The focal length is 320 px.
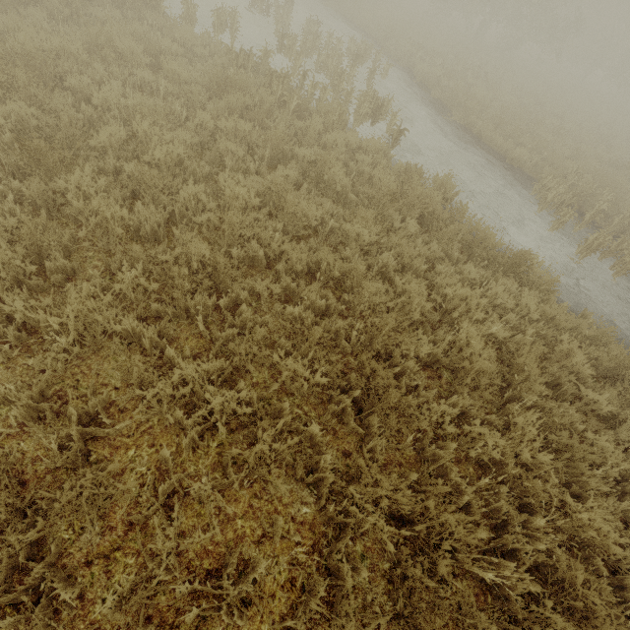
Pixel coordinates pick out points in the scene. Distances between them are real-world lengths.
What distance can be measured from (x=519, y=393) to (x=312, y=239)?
3.62m

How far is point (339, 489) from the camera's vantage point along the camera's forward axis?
2807 millimetres

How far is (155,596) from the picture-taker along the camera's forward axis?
2307mm

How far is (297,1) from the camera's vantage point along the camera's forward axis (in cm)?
1717

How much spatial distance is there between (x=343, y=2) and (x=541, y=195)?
59.4 feet

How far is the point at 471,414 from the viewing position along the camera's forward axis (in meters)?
3.79

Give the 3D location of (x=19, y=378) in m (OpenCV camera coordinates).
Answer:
(-2.69, 0.58, 2.86)

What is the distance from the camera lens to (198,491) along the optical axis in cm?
255

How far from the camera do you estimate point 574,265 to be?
7836mm

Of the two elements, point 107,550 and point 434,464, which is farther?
point 434,464

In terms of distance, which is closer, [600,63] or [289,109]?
[289,109]

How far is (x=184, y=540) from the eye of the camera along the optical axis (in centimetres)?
216

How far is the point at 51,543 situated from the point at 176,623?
1.08m

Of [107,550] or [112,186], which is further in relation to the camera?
[112,186]

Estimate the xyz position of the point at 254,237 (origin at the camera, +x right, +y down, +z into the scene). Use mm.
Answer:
(-878, -1121, 4570)

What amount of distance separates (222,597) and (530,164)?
45.8 feet

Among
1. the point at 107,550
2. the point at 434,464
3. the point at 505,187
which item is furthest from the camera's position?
the point at 505,187

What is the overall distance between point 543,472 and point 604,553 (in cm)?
81

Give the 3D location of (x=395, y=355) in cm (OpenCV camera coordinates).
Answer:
(100, 51, 391)

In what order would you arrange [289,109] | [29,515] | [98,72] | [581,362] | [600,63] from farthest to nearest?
[600,63]
[289,109]
[98,72]
[581,362]
[29,515]

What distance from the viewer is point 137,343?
10.8 ft

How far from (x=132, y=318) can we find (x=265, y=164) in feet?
13.2

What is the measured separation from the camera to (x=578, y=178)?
1009 cm
